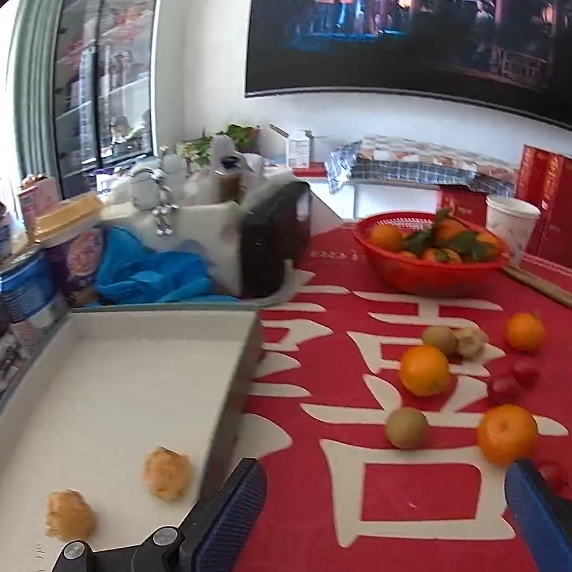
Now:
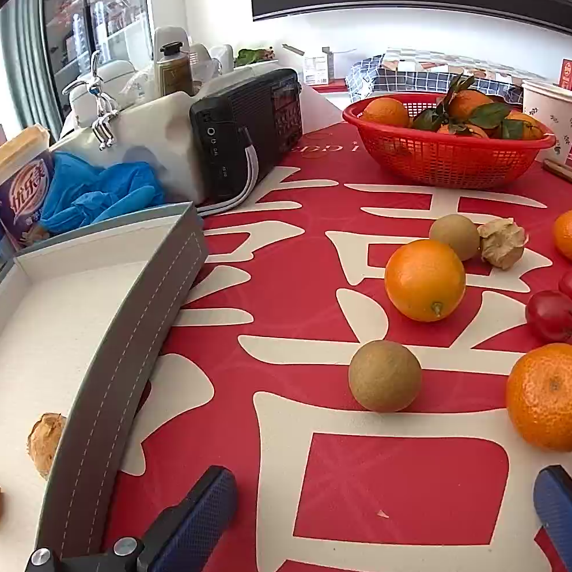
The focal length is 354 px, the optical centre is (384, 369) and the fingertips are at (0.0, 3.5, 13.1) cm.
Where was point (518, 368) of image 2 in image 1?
[483, 422]
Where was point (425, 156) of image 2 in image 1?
[415, 276]
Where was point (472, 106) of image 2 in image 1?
[450, 234]
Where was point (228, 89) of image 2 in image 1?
[271, 207]
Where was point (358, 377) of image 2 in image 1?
[395, 429]
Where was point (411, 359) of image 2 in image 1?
[423, 420]
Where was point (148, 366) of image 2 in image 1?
[237, 421]
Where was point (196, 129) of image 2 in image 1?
[243, 236]
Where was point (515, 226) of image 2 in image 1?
[479, 331]
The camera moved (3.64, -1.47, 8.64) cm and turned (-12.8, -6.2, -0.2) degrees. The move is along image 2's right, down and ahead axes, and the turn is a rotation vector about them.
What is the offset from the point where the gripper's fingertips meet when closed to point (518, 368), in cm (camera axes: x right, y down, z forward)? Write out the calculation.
In image 1: (483, 422)
Lens distortion: too large to triangulate
Estimated depth: about 11.3 cm
Right of the camera: about 4.5 cm
Down from the camera: about 0.0 cm
From the fingertips = (right, down, depth) - fingertips = (4.5, 0.0, 11.3) - (0.0, 3.5, 13.1) = (4.5, -3.5, -1.8) cm
Between the fingers? no
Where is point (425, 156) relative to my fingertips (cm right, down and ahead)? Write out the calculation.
In image 1: (415, 276)
Lens distortion: too large to triangulate
Estimated depth: about 20.5 cm
Right of the camera: about 2.7 cm
Down from the camera: about -14.2 cm
From the fingertips = (right, down, depth) - fingertips = (2.7, -14.2, 20.5) - (0.0, 3.5, 13.1) = (2.7, -17.7, 7.4) cm
Between the fingers? no
